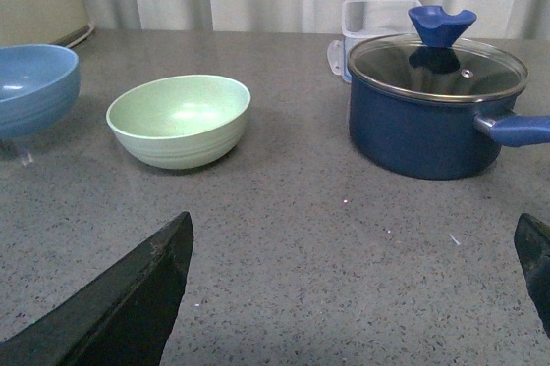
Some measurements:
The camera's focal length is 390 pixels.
Quick one: is the green bowl near [178, 123] leftward of the tool tip? (yes/no)
Answer: yes
Given the gripper's current pointing direction, how far ahead of the fingertips is the green bowl near [178, 123]? Round it.
Answer: 31 centimeters
Quick one: fingertip distance to the blue bowl near [46, 95]? Round it.
Answer: 36 centimeters
